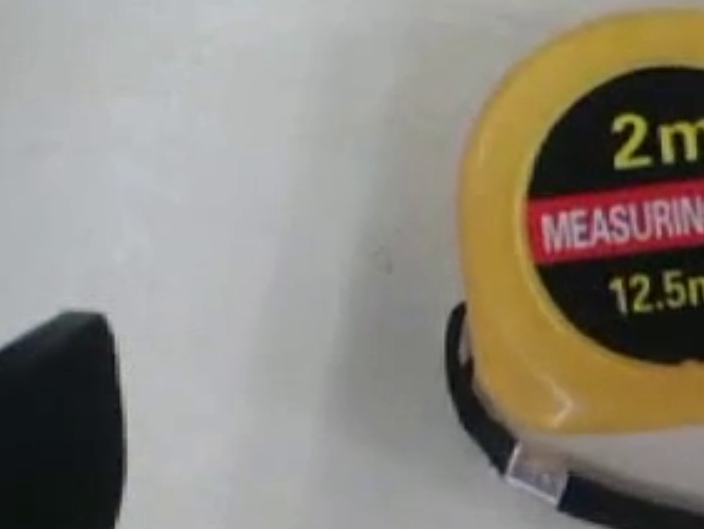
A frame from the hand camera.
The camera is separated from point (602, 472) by 19.2 cm.
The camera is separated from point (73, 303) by 20.0 cm.
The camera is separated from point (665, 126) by 16.5 cm.
